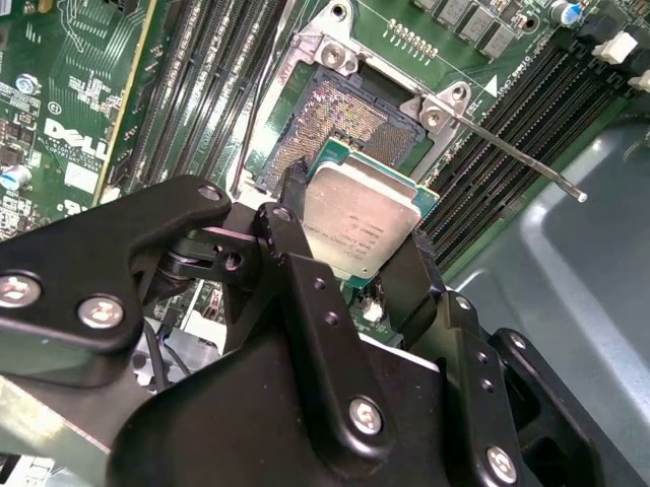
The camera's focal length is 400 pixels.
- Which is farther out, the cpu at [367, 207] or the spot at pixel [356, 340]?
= cpu at [367, 207]
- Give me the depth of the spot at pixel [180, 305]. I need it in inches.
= 9.0
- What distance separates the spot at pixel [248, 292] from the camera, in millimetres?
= 110
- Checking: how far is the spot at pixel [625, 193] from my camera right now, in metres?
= 0.154
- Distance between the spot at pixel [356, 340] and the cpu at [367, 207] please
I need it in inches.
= 2.9
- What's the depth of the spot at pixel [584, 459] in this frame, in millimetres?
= 84
